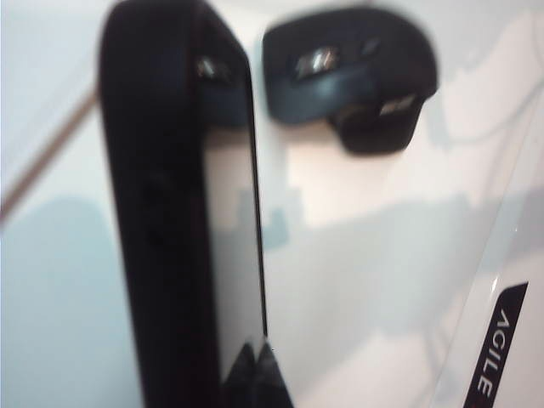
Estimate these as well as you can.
Operator: Give the 3D distance separating the phone at (183, 221) and the spot at pixel (286, 195).
Robot: 6.0 inches
Operator: Give the 3D distance separating the spot at pixel (57, 200) and the spot at pixel (347, 308).
Robot: 6.4 inches
Operator: Give the 3D distance separating the spot at pixel (67, 90) and the spot at pixel (320, 373).
Robot: 7.4 inches
Operator: Give the 3D distance separating the spot at pixel (269, 384) and the spot at pixel (46, 361).
Robot: 4.8 inches
Operator: Work out whether the phone at (183, 221) or the spot at pixel (46, 361) is the more distant one.
Robot: The spot at pixel (46, 361)
